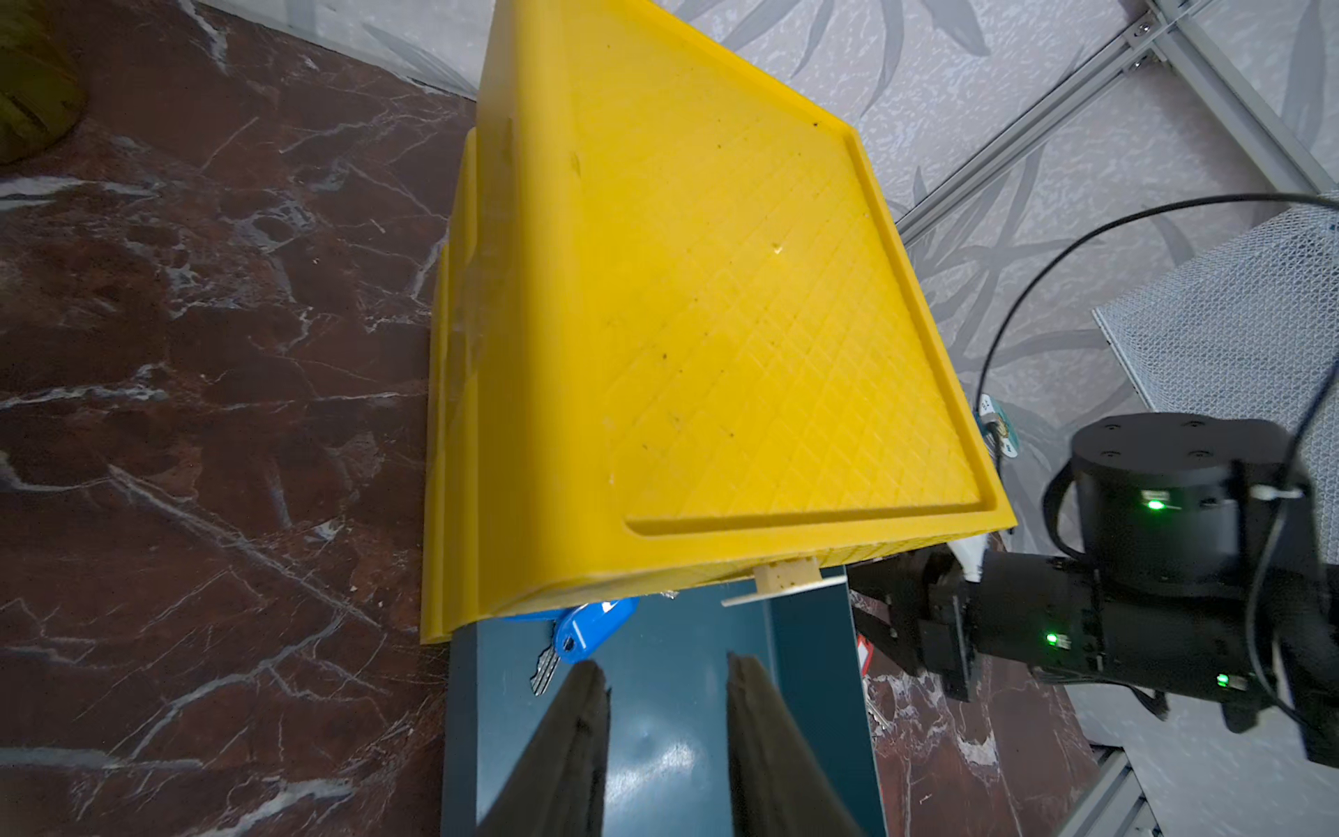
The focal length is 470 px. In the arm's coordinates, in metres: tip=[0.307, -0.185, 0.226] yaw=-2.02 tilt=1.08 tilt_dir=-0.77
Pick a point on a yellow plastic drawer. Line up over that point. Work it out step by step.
Yellow plastic drawer: pixel (699, 405)
Spot straight below the gripper: (497, 694)
Offset right in the picture ≈ 0.006 m
Offset up in the picture ≈ 0.059 m
Picture right, in the arm's axes = (cos(yaw), sin(yaw)) = (cos(-2.02), sin(-2.02)) = (-0.434, -0.901)
Picture up, in the arm's axes = (-sin(yaw), cos(yaw)) = (0.901, -0.434)
Move = offset right × picture right + offset up × picture up = 0.006 × (-0.434, -0.901) + 0.059 × (0.901, -0.434) = (0.051, -0.031) m
Goal = tip + move = (0.307, -0.185) + (0.051, -0.031) = (0.358, -0.216) m
Length of the move = √(0.051² + (-0.031)²) = 0.060 m
Lined up before the move (within 0.02 m)? 0.060 ≥ 0.02, so no
